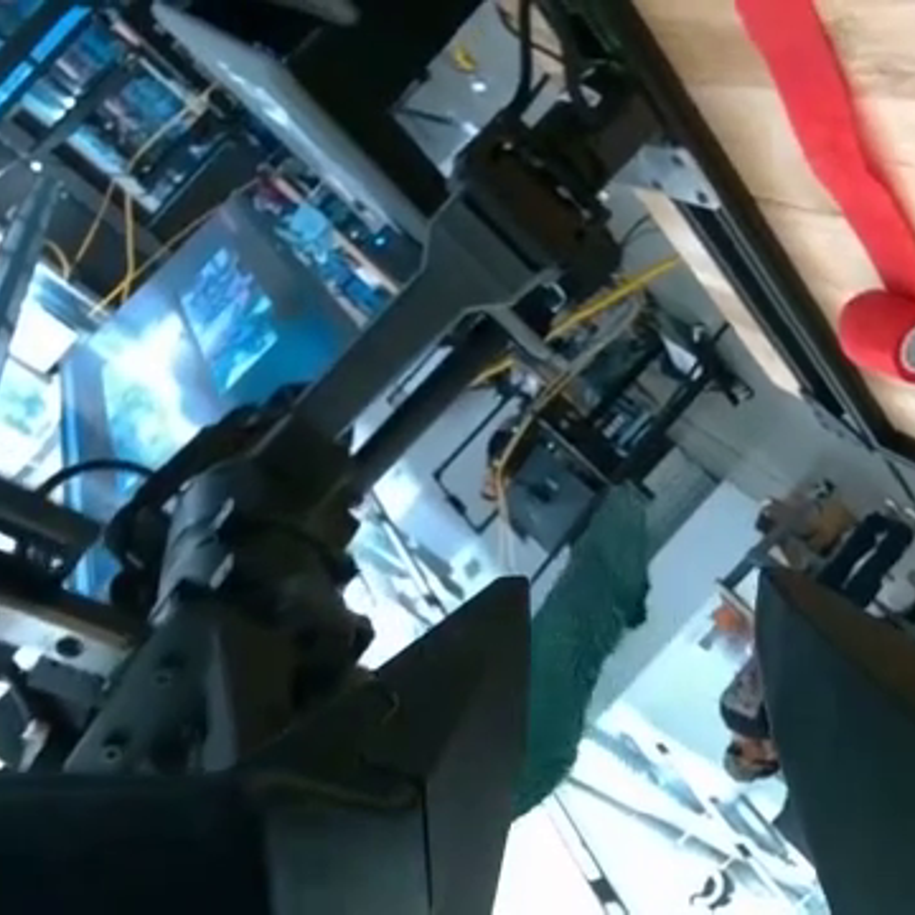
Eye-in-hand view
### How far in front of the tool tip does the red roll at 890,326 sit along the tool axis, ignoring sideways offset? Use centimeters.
38 cm

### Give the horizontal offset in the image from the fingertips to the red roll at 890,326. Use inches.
7 in right

